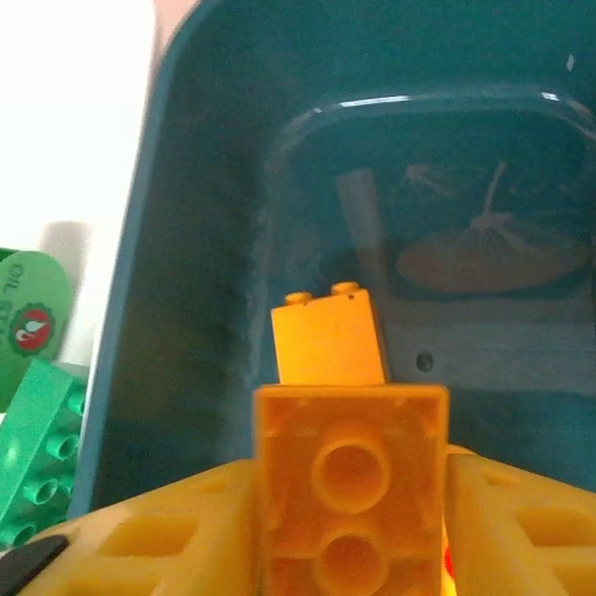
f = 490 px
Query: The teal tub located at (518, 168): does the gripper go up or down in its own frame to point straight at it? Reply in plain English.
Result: For pointing at the teal tub located at (518, 168), the required vertical shift in the tool frame is up.
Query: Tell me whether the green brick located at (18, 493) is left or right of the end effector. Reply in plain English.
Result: Left, that's it.
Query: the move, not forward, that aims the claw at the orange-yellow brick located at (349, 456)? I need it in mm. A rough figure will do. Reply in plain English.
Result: 1 mm left and 13 mm up, then it's aligned.
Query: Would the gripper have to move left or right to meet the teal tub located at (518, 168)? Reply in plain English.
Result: Right, that's it.
